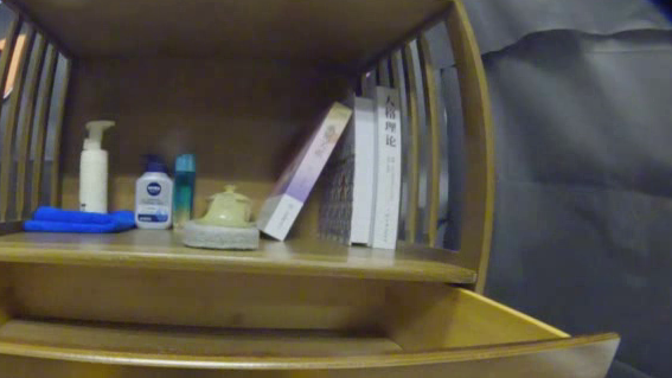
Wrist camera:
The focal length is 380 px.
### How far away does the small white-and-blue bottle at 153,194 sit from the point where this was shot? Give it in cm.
55.9 centimeters

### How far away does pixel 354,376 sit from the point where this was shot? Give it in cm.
12.7 centimeters

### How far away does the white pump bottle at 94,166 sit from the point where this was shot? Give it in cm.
49.9 centimeters

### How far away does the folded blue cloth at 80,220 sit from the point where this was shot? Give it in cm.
42.4 centimeters

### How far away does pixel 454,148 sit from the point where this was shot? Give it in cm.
105.1 centimeters

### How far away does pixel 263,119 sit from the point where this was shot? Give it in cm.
66.8 centimeters

